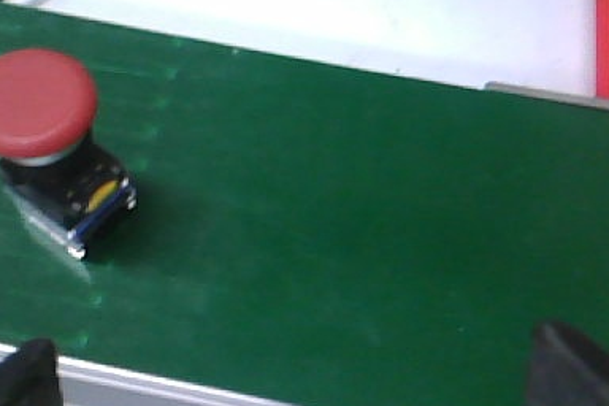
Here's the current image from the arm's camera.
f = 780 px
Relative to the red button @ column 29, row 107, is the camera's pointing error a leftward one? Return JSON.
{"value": "no"}
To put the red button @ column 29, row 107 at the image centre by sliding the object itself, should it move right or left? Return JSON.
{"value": "right"}
